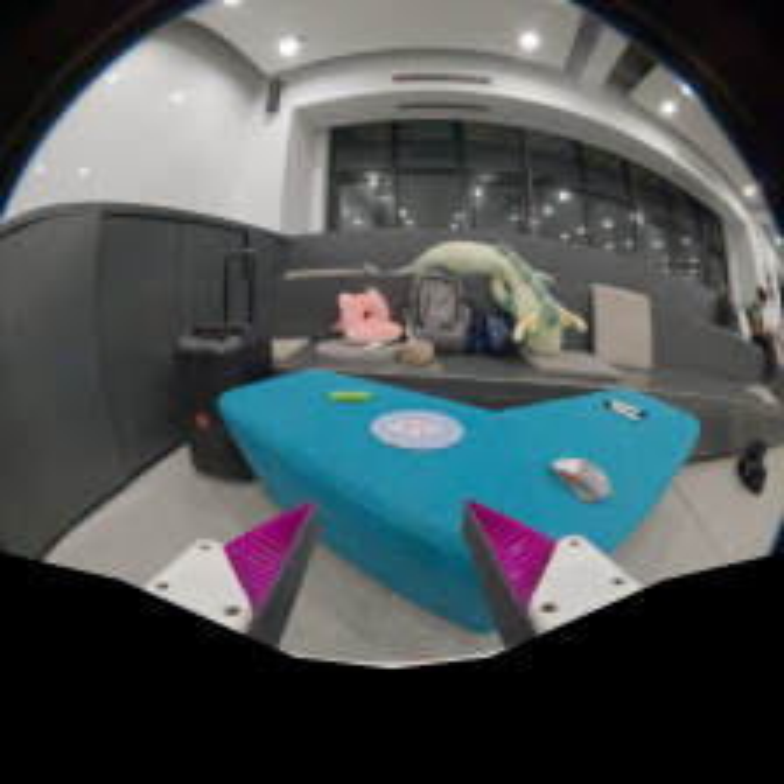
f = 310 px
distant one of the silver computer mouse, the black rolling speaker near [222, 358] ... the black rolling speaker
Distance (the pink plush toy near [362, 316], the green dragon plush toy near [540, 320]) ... 35.2in
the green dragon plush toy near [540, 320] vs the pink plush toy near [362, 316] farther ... the pink plush toy
